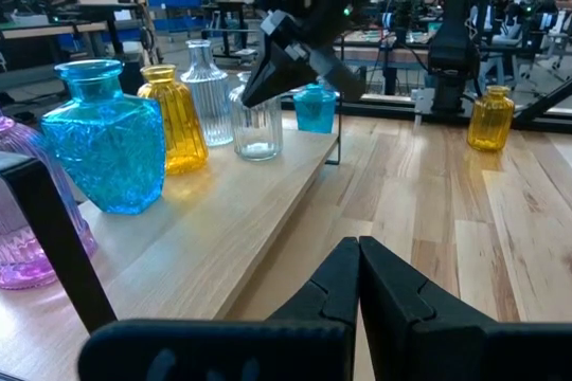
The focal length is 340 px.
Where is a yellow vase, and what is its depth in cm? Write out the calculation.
Position in the image: (165, 90)
Endpoints: (153, 66), (191, 169)
Size in pixels = √((191 - 153)² + (169 - 66)²) = 110 px
True size ≈ 11.3 cm
Distance = focal length × true size / size in pixels = 340 × 11.3 / 110 = 34.9 cm
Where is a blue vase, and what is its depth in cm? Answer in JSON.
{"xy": [105, 133], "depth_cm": 25.9}
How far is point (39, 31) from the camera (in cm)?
288.2
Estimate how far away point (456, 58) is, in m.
0.601
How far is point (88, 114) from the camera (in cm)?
25.8
